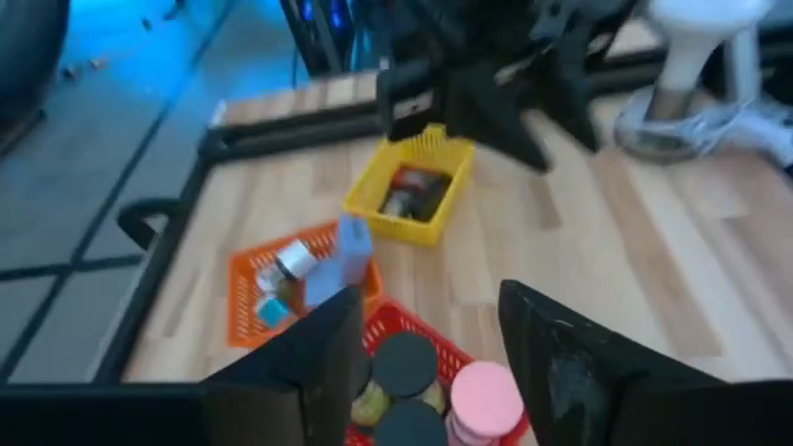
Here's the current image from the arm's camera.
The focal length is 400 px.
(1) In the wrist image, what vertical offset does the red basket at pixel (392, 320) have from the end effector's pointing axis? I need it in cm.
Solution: Down 14.7 cm.
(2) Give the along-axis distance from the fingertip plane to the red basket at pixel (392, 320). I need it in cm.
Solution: 21.4 cm.
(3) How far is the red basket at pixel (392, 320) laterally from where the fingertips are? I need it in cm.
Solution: Left 1.7 cm.
